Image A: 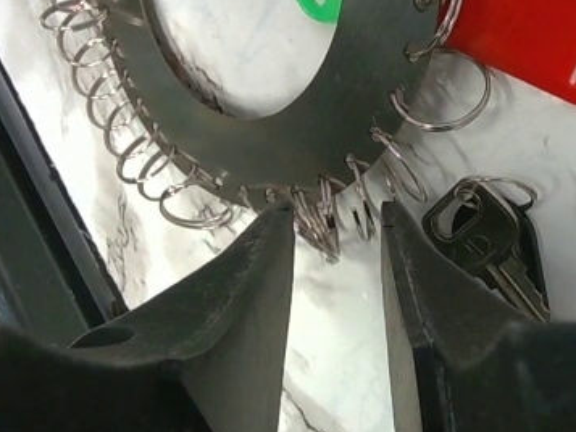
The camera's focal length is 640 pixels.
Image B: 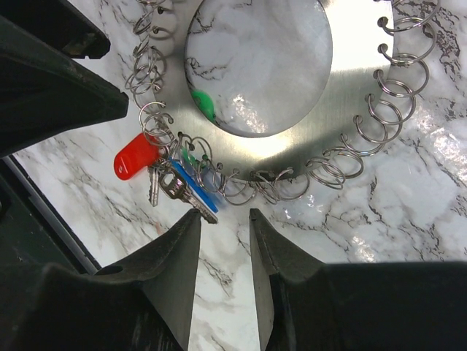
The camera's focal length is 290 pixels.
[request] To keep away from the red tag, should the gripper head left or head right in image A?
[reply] Left.
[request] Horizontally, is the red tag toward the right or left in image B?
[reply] Left.
